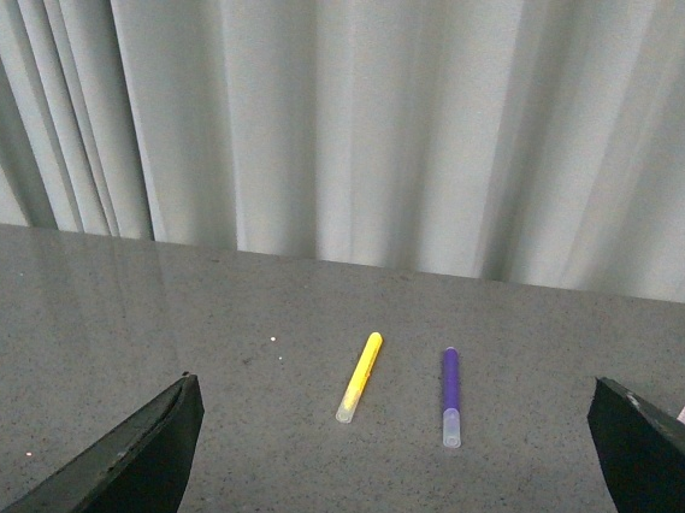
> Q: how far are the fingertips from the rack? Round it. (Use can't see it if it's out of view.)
can't see it
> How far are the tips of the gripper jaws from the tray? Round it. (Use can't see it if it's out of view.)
can't see it
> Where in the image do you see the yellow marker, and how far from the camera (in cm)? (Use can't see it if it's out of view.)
(x=361, y=375), 49 cm
